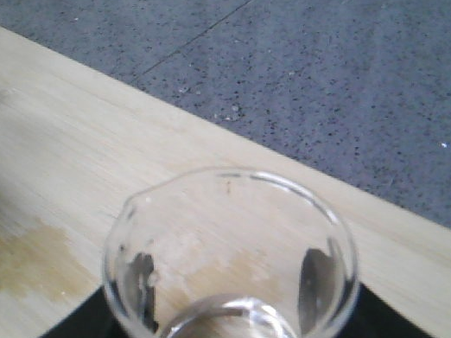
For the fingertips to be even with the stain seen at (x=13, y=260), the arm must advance 3.6cm.
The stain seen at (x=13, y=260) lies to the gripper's left.
